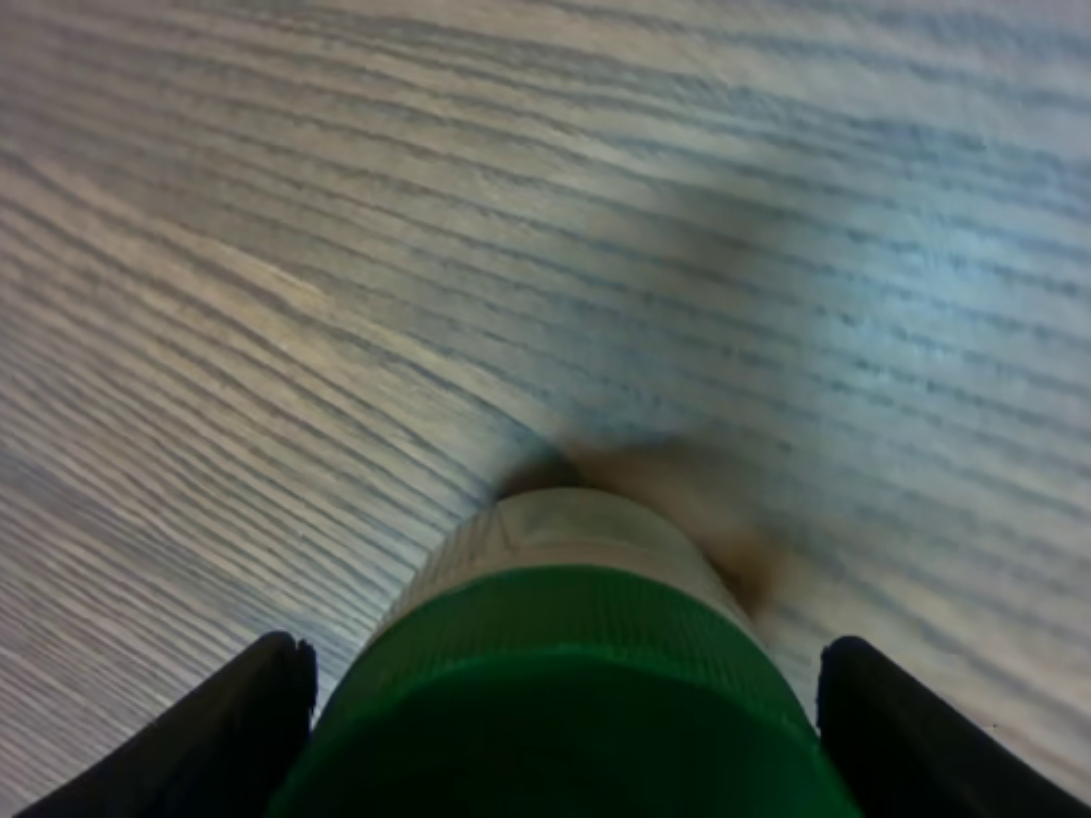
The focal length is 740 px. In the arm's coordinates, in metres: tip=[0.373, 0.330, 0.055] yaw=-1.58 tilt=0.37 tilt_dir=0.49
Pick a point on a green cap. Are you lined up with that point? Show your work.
Green cap: pixel (573, 680)
Spot straight below the gripper: (585, 676)
Error right in the image ≈ 0.002 m
Error up in the image ≈ 0.008 m
Image right, in the arm's axes = (cos(yaw), sin(yaw)) = (cos(-1.58), sin(-1.58)) = (-0.009, -1.000)
Image up, in the arm's axes = (-sin(yaw), cos(yaw)) = (1.000, -0.009)
Move = error right * image right + error up * image up = 0.002 * (-0.009, -1.000) + 0.008 * (1.000, -0.009) = (0.008, -0.002) m
Goal = tip + move = (0.373, 0.330) + (0.008, -0.002) = (0.381, 0.328) m
Distance to move = sqrt(0.008^2 + (-0.002)^2) = 0.008 m
Lined up (within 0.02 m)? 0.008 < 0.02, so yes
